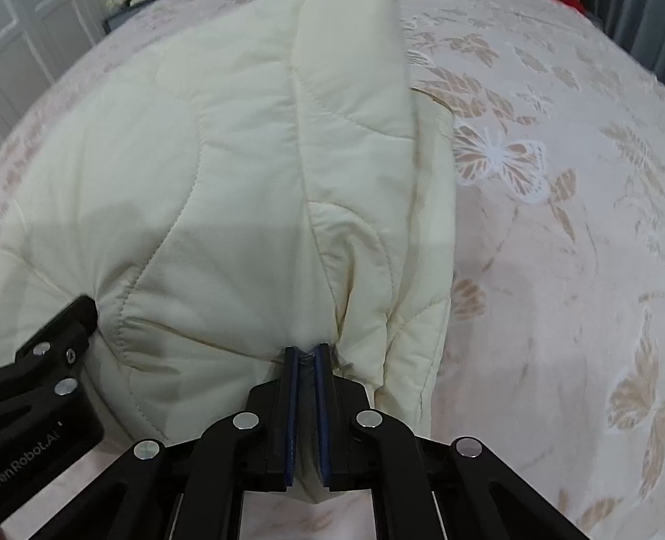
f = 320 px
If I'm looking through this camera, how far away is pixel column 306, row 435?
9.0 cm
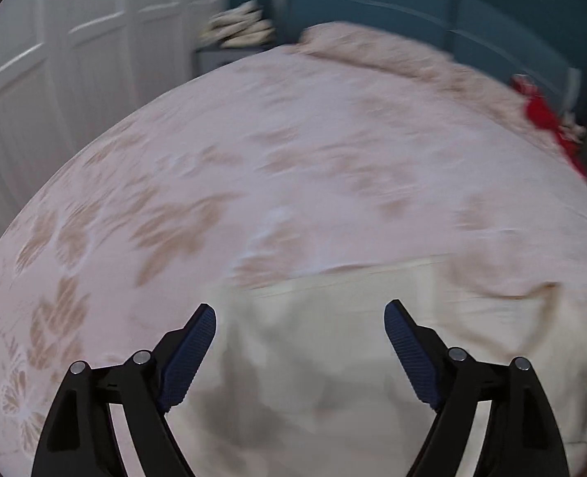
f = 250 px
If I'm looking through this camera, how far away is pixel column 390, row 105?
51.2 cm
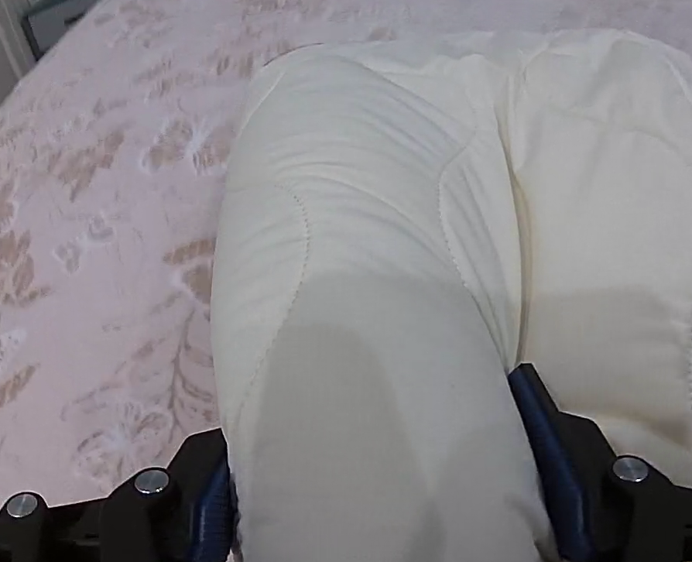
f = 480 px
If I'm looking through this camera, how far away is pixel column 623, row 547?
5.4 cm
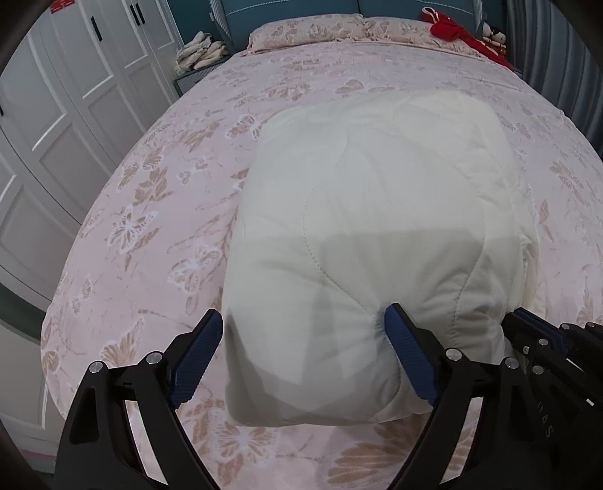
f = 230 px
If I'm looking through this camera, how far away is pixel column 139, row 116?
102.3 cm
